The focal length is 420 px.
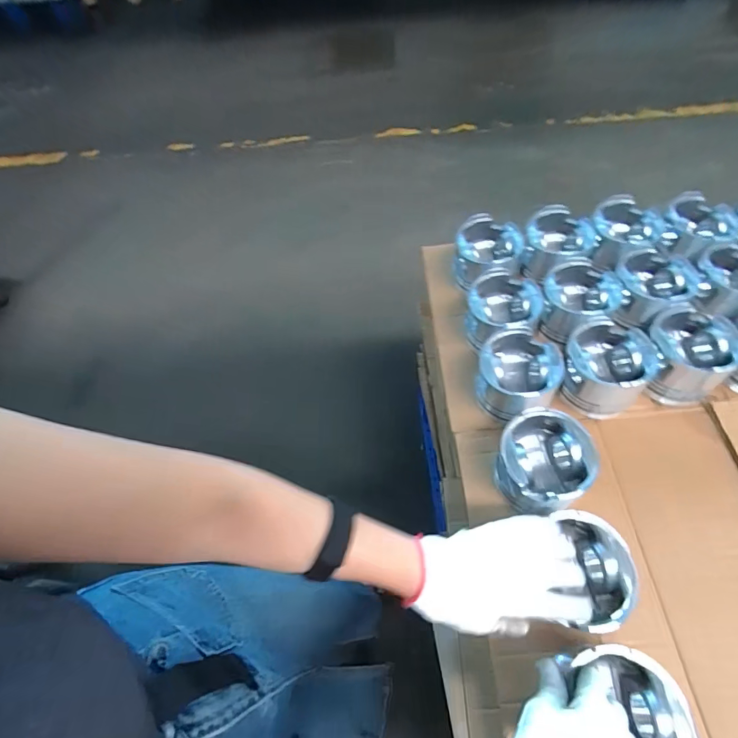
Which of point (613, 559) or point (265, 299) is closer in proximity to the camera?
point (613, 559)

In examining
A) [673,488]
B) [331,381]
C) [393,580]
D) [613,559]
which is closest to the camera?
[393,580]

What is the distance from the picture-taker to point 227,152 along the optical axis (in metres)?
2.432

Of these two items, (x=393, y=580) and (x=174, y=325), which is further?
(x=174, y=325)

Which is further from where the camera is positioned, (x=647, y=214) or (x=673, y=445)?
(x=647, y=214)

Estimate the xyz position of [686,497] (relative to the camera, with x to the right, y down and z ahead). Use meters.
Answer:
(0.420, 0.171, 0.529)

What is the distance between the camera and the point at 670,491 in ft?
1.762

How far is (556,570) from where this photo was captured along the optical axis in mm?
381

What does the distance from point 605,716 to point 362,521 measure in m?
0.265

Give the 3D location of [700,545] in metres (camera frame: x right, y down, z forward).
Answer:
(0.417, 0.222, 0.499)

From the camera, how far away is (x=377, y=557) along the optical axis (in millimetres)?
368

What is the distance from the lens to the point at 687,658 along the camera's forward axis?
0.445 m

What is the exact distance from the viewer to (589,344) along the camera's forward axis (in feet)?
1.979

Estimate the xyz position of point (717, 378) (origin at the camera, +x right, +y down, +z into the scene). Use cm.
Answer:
(46.1, 1.3, 52.8)

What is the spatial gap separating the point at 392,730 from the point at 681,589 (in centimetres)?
101.6

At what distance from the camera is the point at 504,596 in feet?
1.240

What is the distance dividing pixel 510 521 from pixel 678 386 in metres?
0.351

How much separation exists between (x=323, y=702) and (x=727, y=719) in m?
0.513

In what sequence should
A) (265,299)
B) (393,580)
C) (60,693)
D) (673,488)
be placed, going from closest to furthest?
(60,693)
(393,580)
(673,488)
(265,299)

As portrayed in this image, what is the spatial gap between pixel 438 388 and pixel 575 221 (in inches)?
15.73

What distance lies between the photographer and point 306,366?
6.514 ft

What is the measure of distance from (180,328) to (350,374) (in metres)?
1.042

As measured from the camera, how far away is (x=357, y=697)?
29.22 inches
